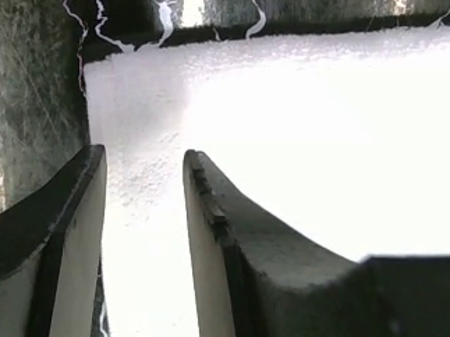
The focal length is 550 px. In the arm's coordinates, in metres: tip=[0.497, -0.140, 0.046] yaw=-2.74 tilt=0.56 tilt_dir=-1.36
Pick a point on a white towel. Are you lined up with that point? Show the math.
White towel: pixel (442, 139)
Where the gripper would land: (133, 122)
Offset right in the image ~ 0.107 m
Offset up in the image ~ -0.007 m
Image right, in the arm's axes = (cos(yaw), sin(yaw)) = (cos(-2.74), sin(-2.74)) = (-0.920, -0.391)
Image up, in the arm's axes = (-sin(yaw), cos(yaw)) = (0.391, -0.920)
Move = offset right * image right + offset up * image up = 0.107 * (-0.920, -0.391) + (-0.007) * (0.391, -0.920) = (-0.101, -0.035) m
Target = tip + move = (0.497, -0.140) + (-0.101, -0.035) = (0.396, -0.175) m
Length of the move = sqrt((-0.101)**2 + (-0.035)**2) = 0.107 m
Lined up (within 0.02 m)? 0.107 >= 0.02, so no
